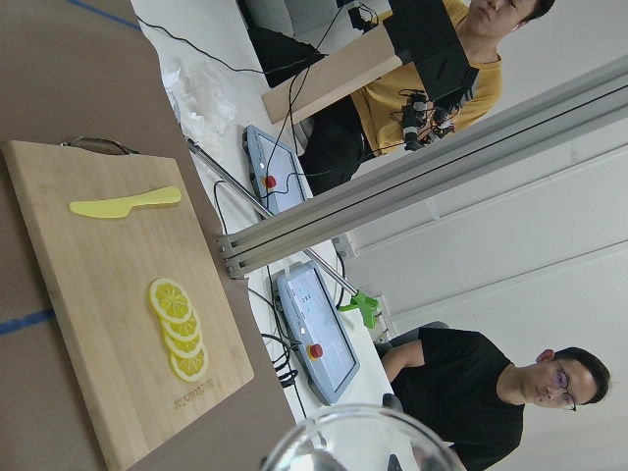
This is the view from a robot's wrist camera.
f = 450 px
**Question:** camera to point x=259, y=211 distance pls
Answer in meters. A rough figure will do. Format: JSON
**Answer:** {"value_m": 0.99}

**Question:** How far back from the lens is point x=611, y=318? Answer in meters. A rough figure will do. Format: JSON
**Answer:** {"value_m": 2.20}

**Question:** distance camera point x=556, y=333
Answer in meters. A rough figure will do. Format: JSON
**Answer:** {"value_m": 2.30}

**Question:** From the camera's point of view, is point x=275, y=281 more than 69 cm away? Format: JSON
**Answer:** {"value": true}

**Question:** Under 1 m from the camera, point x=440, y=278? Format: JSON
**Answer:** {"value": false}

